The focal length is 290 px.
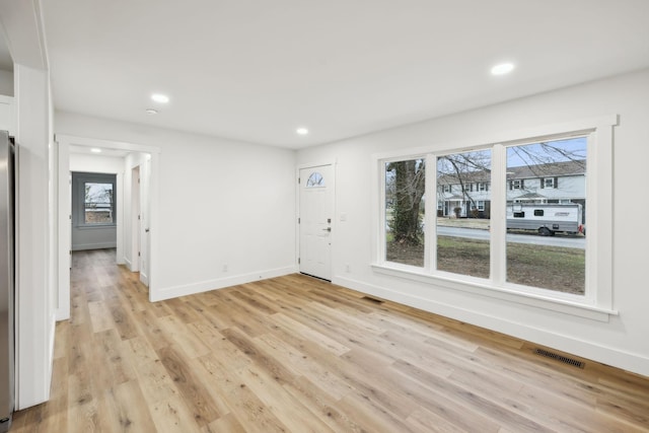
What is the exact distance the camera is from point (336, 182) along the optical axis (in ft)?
16.3

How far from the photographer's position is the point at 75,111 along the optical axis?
3.46 m

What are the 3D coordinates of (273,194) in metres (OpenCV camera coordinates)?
(-0.96, -0.42, 5.48)

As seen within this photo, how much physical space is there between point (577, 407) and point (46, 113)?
416 centimetres

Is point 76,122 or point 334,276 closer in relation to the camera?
point 76,122

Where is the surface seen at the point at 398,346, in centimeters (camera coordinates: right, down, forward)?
(72, 127, 285)

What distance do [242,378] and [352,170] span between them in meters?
3.32

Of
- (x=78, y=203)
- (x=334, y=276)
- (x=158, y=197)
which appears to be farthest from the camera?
(x=78, y=203)

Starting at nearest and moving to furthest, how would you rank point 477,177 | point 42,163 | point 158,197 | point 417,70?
point 42,163 → point 417,70 → point 477,177 → point 158,197

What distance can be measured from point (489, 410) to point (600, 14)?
257 centimetres

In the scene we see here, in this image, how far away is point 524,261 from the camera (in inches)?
123

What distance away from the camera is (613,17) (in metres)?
1.75

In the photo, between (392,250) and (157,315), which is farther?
(392,250)

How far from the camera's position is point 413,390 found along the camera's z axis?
7.14 ft

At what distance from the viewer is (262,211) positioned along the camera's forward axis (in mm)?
5320

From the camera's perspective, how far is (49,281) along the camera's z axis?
89.2 inches

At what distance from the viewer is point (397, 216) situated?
169 inches

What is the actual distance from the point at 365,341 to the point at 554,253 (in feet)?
6.94

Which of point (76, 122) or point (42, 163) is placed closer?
point (42, 163)

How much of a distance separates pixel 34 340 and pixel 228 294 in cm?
254

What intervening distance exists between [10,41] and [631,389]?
472cm

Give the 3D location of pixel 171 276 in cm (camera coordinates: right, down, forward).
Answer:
(-224, 88, 427)

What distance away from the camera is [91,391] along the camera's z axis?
2146 millimetres
